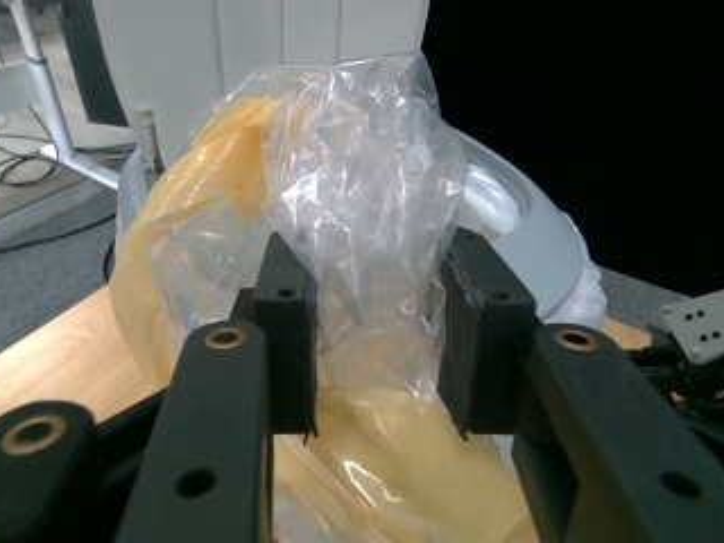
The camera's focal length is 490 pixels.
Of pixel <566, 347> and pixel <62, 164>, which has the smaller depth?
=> pixel <566, 347>
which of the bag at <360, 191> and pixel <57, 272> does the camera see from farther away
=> pixel <57, 272>
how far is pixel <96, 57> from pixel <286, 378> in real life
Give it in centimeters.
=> 200.5 cm
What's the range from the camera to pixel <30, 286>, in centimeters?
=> 133.2 cm
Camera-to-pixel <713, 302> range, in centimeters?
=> 34.0 cm
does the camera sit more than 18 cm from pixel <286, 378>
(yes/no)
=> no
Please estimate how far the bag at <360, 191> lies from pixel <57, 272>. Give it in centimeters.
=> 155.5 cm
